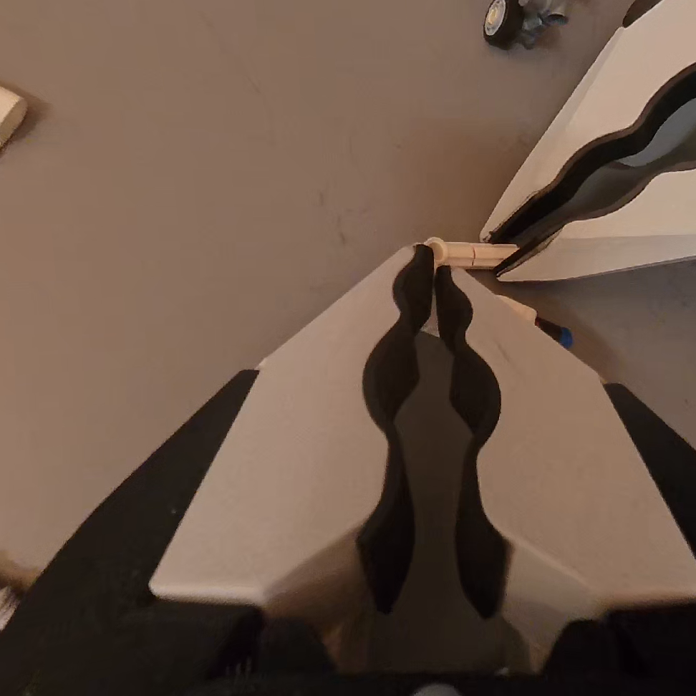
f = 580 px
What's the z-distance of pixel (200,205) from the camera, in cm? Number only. 14.0
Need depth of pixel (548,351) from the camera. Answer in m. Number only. 0.098
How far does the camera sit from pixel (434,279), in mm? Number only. 135
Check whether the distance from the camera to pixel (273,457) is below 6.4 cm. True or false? false
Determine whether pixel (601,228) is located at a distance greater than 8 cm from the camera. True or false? true
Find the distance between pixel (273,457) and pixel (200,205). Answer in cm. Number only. 7.7
